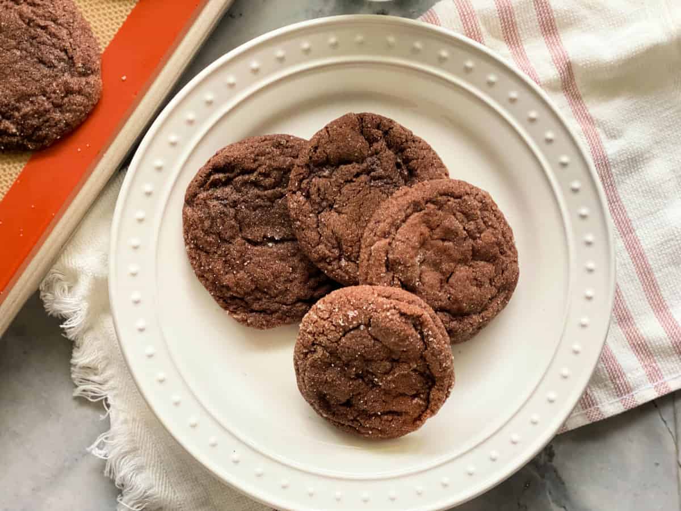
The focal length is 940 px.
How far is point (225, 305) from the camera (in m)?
0.404
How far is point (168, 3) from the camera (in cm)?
40.9
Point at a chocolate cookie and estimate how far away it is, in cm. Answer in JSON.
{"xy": [251, 234], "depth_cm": 40.2}
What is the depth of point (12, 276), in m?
0.408
